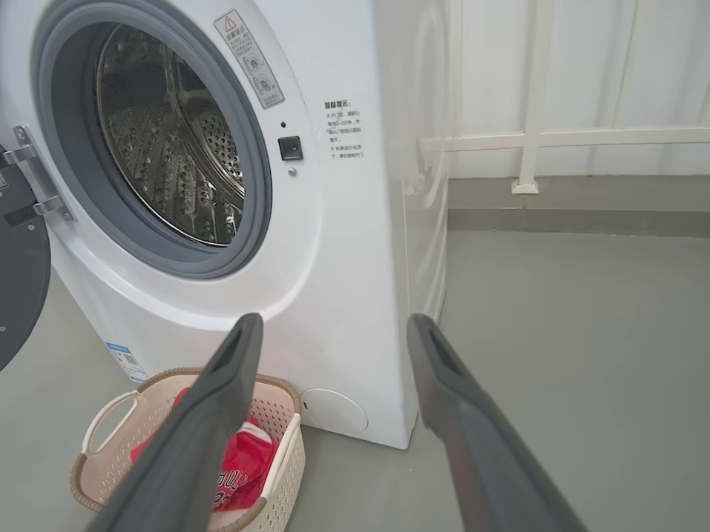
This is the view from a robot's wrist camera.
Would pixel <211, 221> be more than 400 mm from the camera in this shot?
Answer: Yes.
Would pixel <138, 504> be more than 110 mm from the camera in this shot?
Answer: No.
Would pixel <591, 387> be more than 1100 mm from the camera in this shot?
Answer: No.
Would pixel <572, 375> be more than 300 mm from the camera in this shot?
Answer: Yes.
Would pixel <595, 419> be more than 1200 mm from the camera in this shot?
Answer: No.
